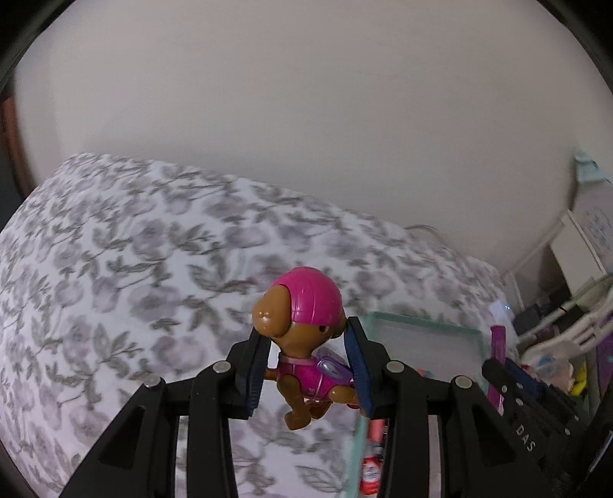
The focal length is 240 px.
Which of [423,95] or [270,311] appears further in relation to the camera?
[423,95]

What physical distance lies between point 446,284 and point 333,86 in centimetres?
41.5

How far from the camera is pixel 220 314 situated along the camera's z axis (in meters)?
0.27

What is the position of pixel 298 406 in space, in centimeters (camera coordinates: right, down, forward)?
(-0.3, 6.7, 9.6)

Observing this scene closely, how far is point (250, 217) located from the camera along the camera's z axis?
376mm

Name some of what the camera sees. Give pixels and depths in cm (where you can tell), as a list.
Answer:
- red tube (371,470)
- toy dog (307,345): 9.5 cm
- shallow tray (425,323): 30.5 cm
- bed (115,268): 26.0 cm

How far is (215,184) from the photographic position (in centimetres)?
40.4

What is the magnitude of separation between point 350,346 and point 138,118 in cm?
62.0

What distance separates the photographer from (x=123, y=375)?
18.9 cm

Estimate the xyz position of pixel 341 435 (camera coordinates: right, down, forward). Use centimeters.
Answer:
(4.2, 19.8, 21.6)

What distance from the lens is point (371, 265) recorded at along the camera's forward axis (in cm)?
37.7

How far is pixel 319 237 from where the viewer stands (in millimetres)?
385

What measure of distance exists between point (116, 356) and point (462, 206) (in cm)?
66.0

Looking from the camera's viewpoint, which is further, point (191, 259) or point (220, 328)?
point (191, 259)

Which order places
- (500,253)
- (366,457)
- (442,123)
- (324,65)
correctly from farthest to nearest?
1. (500,253)
2. (442,123)
3. (324,65)
4. (366,457)

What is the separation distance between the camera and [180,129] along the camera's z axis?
393 mm

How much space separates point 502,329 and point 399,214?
1.203 feet

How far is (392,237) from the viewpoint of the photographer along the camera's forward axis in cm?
43.3
